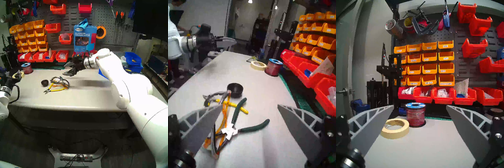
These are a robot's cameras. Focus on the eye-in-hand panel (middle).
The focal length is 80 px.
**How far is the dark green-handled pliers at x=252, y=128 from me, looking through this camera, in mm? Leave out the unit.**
198

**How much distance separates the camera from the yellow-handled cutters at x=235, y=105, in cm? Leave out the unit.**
25

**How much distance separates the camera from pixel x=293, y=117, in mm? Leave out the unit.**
78

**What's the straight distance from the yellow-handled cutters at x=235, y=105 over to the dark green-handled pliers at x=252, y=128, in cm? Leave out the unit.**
9

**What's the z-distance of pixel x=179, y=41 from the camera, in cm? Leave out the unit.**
28

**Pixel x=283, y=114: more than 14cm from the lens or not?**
No

